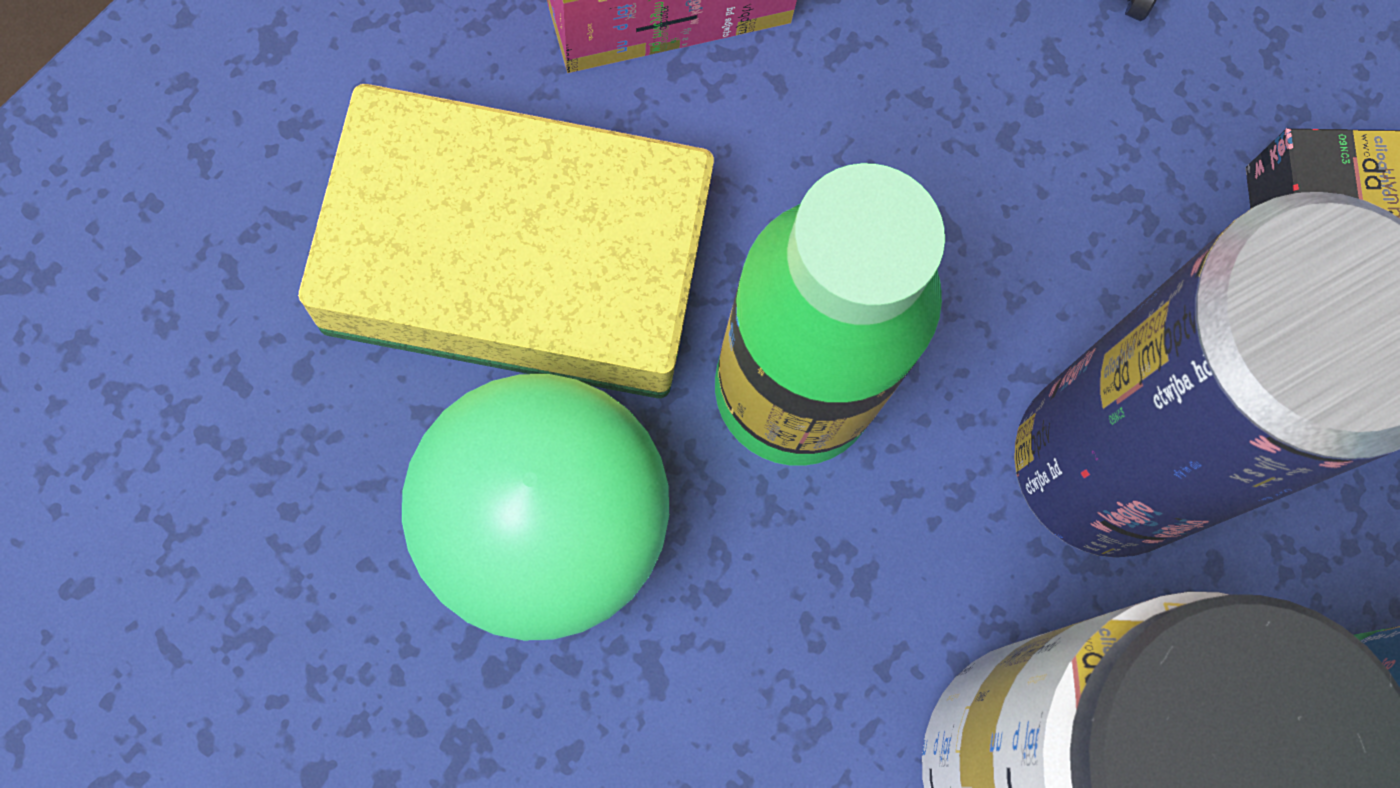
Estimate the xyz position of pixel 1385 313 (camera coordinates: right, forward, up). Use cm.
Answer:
(12.8, 26.6, 1.5)

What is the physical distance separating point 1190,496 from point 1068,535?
7.0cm

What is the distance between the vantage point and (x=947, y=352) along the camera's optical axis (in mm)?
401

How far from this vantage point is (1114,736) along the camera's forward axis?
0.245m

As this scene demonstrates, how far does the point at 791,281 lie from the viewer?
297mm

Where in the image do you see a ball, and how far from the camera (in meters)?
(535, 507), 0.317 meters

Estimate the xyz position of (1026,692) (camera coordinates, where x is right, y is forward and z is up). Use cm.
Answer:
(6.6, 28.7, -6.0)

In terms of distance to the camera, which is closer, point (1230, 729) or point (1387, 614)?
point (1230, 729)

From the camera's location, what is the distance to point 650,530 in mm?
334

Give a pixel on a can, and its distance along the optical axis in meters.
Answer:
[1226,382], 0.264 meters

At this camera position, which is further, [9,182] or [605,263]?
[9,182]

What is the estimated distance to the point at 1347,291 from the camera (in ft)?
0.876

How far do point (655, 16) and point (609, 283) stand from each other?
0.271ft

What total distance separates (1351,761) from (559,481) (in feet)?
0.550

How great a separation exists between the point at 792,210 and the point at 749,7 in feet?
0.376

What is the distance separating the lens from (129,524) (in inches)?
14.73

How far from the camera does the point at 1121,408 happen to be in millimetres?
310

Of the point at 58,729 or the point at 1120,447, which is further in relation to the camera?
the point at 58,729

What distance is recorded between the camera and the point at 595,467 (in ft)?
1.061
